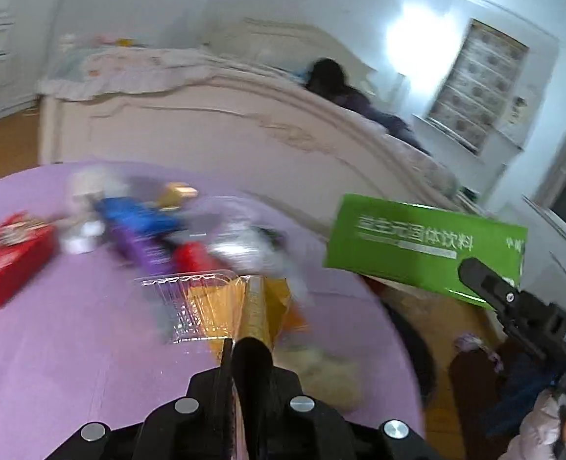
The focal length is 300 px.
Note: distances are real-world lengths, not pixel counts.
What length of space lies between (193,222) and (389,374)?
0.923 feet

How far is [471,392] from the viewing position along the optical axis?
1036mm

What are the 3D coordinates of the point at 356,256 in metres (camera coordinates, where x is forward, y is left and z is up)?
(0.186, -0.046, -0.016)

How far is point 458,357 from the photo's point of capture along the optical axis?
48.77 inches

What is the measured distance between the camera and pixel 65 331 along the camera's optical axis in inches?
6.74

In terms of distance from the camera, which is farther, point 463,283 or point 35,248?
point 35,248

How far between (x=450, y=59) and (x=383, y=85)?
85.7 centimetres

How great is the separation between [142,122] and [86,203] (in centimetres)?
87.4

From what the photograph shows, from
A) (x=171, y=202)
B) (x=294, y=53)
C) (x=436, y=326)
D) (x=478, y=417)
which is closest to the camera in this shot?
(x=171, y=202)

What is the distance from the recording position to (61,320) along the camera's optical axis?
17.6 centimetres

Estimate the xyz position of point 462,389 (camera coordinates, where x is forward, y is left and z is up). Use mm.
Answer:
(1103, -892, -703)

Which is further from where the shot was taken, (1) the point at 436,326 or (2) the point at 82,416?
(1) the point at 436,326

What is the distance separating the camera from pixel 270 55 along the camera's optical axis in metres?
2.611

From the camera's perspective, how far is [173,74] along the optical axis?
0.831 metres

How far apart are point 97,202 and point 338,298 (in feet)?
0.921

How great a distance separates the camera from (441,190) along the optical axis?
1191 mm

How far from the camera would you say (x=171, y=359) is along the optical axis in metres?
0.199

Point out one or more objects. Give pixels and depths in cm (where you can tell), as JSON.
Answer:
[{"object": "green packet", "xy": [413, 245], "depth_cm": 17.5}, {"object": "yellow-orange wrapper", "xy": [251, 308]}, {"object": "clear plastic tray", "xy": [178, 303]}, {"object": "red carton", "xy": [2, 254], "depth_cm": 15.7}, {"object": "round purple table", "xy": [7, 387], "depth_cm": 11.3}, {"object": "cream bed", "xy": [251, 127], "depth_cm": 99.1}]
